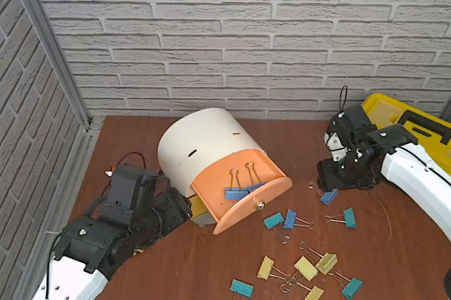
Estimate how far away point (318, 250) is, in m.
0.939
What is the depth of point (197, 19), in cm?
99.7
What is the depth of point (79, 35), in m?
1.035
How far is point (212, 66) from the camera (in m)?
1.111
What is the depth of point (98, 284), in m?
0.473
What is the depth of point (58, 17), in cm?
98.6
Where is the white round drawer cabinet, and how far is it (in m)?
(200, 137), 0.903 m
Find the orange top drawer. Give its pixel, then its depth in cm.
(211, 188), 84.3 cm
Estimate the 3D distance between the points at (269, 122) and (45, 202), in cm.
71.1
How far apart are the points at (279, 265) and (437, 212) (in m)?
0.467
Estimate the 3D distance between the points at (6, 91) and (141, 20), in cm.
37.6
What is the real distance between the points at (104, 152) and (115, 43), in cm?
33.1
